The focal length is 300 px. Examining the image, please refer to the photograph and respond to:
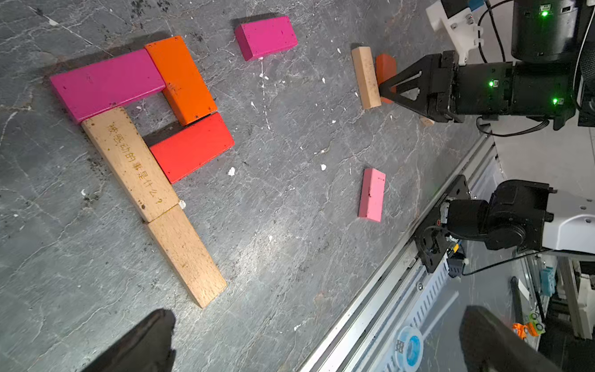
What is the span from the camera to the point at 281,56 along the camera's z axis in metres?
0.300

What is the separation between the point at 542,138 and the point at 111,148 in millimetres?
768

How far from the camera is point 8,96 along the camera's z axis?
18.4 centimetres

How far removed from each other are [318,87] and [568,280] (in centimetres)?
120.1

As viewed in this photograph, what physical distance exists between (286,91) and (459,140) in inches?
16.46

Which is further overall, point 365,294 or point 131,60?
point 365,294

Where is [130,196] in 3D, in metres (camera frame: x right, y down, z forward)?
(-0.111, 0.006, 0.211)

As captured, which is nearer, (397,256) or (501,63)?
(501,63)

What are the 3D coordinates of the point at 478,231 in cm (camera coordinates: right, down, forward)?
(27.3, 6.2, 43.5)

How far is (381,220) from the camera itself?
1.304 ft

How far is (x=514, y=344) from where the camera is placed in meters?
0.074

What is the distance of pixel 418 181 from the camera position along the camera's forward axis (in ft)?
1.511

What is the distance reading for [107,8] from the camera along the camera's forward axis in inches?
8.35

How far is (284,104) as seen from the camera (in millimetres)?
302

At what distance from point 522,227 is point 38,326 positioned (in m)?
0.492

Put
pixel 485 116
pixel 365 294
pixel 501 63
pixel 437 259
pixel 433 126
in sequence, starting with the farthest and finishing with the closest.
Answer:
pixel 433 126 > pixel 437 259 > pixel 365 294 > pixel 485 116 > pixel 501 63

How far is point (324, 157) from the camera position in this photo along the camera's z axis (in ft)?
1.100

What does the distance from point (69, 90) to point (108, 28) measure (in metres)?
0.056

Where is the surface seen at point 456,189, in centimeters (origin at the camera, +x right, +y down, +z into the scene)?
(28.6, 0.5, 51.5)

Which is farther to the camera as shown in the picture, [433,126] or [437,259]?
[433,126]

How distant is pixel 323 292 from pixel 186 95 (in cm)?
23.0

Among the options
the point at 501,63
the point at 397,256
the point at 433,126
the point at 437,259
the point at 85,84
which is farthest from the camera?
the point at 433,126

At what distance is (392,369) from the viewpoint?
394 millimetres
